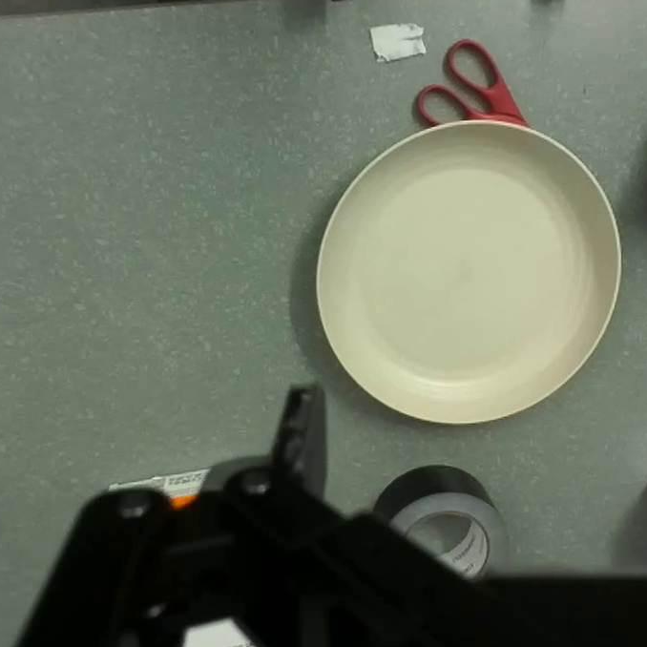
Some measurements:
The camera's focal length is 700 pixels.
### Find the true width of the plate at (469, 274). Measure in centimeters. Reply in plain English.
Best guess: 25.4cm.

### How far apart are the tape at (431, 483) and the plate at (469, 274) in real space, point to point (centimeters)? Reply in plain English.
Looks like 18.6cm.

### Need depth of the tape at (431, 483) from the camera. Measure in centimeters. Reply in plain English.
Depth: 61.4cm.

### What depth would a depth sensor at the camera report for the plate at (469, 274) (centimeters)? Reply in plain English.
59.8cm.

